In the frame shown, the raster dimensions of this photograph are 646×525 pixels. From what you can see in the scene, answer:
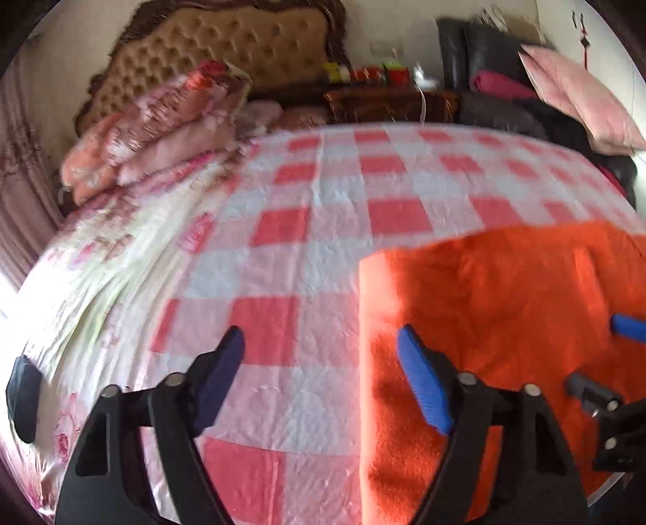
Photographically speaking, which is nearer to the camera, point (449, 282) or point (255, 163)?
point (449, 282)

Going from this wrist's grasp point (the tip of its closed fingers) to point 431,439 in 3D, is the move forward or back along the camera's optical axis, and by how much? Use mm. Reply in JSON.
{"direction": "back", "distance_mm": 32}

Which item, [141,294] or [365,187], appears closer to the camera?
[365,187]

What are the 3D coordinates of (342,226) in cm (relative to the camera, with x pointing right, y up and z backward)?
(1.9, 3.8, -23.3)

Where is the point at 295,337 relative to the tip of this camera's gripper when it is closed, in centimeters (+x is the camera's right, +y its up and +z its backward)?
(-1.8, -1.4, -3.6)

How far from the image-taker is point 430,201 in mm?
240

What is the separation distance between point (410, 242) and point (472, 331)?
3.86 inches

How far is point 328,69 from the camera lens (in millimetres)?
942

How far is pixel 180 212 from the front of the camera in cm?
56.8

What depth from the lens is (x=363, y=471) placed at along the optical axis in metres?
0.10

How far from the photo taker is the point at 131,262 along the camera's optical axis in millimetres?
467

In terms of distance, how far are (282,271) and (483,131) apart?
1.611ft

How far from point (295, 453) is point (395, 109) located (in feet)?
3.55

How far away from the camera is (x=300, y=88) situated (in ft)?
3.52

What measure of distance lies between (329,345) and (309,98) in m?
1.34

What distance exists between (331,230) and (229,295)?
0.11m

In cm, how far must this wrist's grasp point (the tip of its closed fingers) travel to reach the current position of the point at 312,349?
3.5

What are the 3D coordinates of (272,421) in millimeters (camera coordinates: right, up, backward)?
(-30, -95, -129)

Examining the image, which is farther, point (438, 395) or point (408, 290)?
point (408, 290)

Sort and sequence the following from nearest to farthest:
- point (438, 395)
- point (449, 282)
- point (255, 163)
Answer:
point (438, 395), point (449, 282), point (255, 163)

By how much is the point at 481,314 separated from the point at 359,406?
0.320 feet

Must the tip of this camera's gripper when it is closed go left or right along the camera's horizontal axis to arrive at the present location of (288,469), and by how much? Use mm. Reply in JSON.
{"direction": "left", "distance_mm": 19}

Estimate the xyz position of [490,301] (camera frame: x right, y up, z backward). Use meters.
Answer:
(0.115, -0.024, -0.141)

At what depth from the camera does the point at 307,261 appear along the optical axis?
211 millimetres

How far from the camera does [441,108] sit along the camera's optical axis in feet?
2.67

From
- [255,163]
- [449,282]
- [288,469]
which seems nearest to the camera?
[288,469]

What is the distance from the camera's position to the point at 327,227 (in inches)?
9.27
